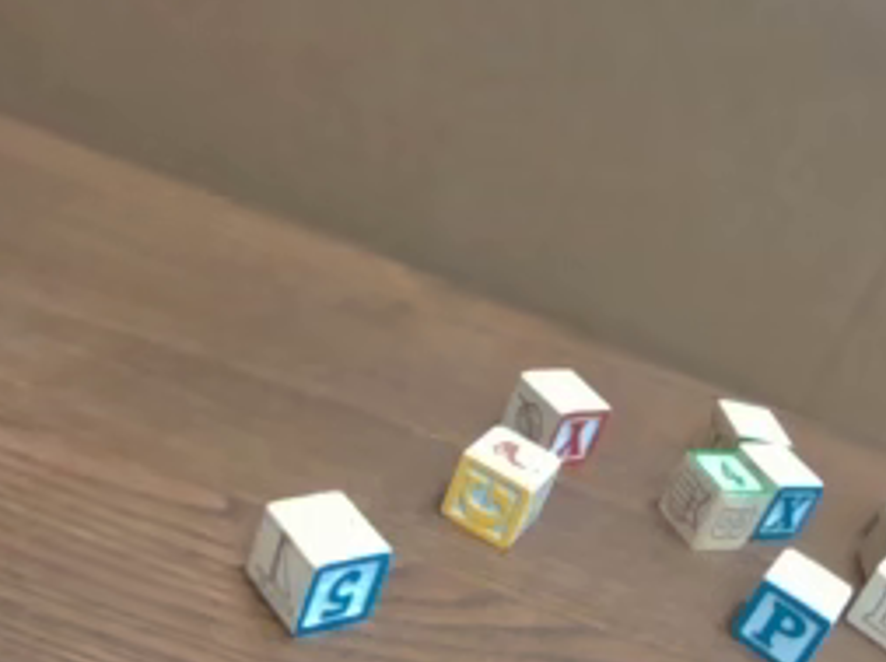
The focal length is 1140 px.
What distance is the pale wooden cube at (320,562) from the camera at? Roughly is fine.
0.34 meters

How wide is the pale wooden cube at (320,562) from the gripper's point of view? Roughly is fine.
0.04 meters

